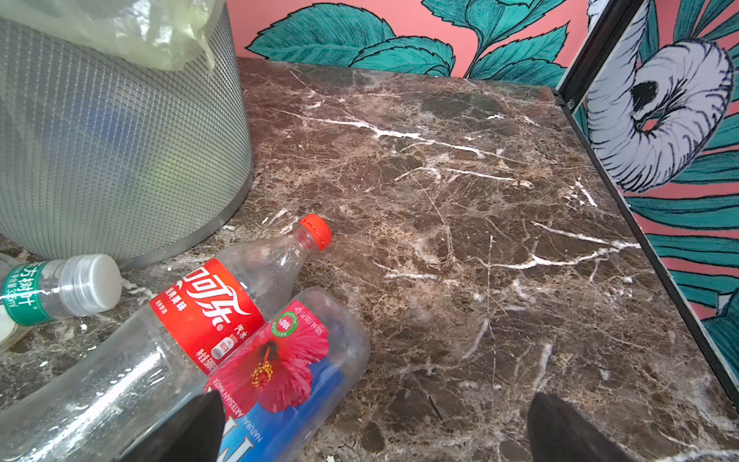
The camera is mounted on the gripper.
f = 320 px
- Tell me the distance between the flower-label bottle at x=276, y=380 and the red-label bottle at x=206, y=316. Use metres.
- 0.062 m
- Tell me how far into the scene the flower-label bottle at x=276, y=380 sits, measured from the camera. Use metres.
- 0.172 m
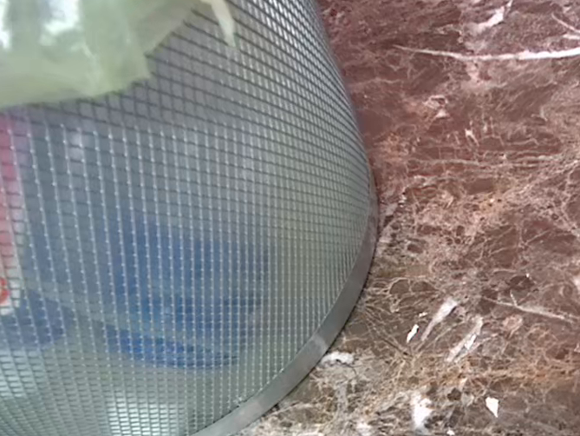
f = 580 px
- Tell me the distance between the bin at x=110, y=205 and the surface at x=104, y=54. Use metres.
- 0.065 m
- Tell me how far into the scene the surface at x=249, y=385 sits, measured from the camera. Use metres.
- 0.251 m
